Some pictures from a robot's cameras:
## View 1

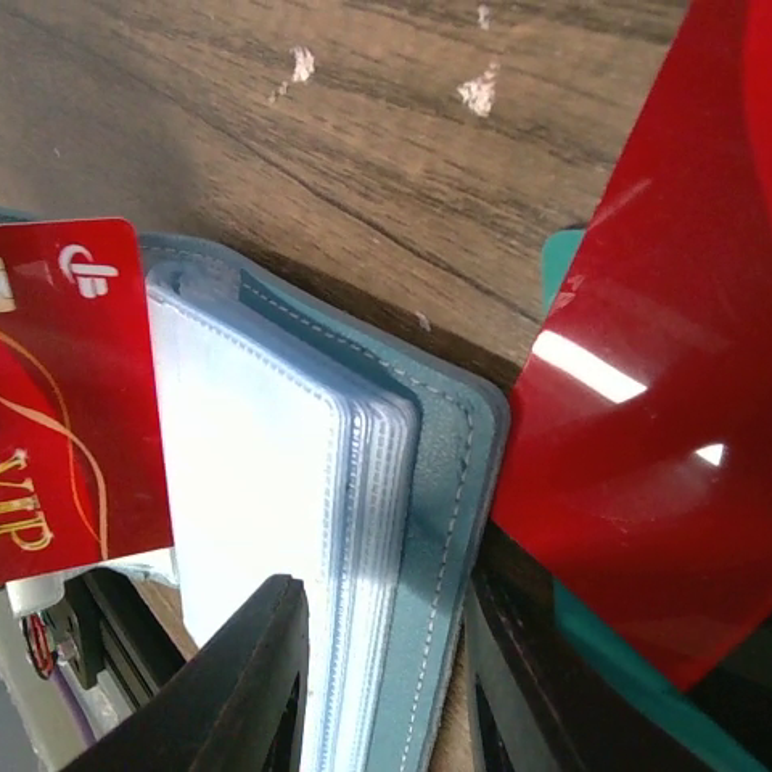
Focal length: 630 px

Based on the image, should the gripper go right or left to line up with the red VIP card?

left

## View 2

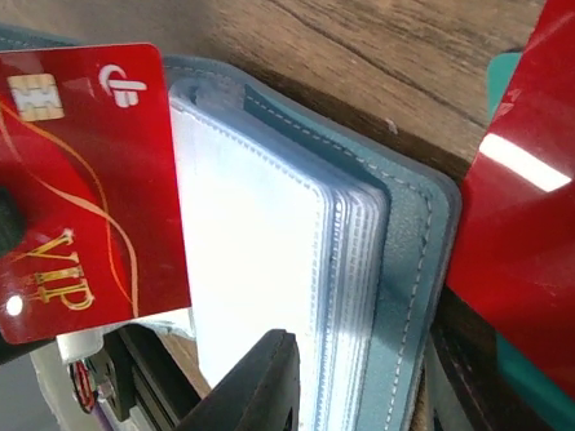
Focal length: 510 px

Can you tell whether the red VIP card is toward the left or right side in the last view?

left

